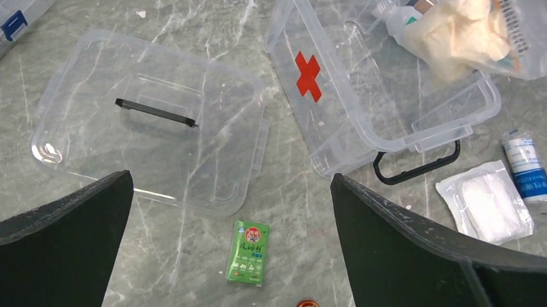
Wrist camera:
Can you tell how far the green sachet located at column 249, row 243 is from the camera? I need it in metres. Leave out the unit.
0.346
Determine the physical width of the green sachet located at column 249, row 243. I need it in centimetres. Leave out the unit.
3.4
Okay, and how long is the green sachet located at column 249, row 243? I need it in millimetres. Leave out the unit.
56
